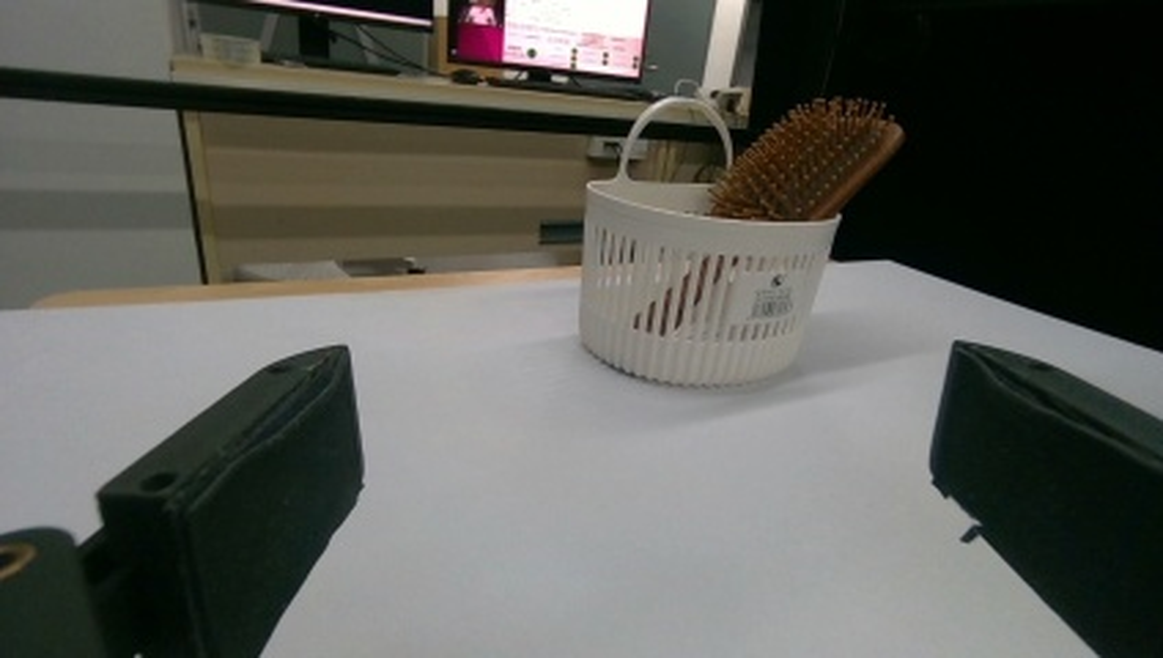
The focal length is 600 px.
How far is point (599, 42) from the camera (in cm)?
180.1
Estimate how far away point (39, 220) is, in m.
1.113
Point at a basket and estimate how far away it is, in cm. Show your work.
Pixel: (700, 281)
Edge pixels: (585, 211), (815, 285)
Span in the image = √((815 − 585)² + (285 − 211)²) = 242 px
Actual span ≈ 14.2 cm
Depth = focal length × actual span / span in the image = 600 × 14.2 / 242 = 35.2 cm
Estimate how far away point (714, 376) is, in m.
0.346
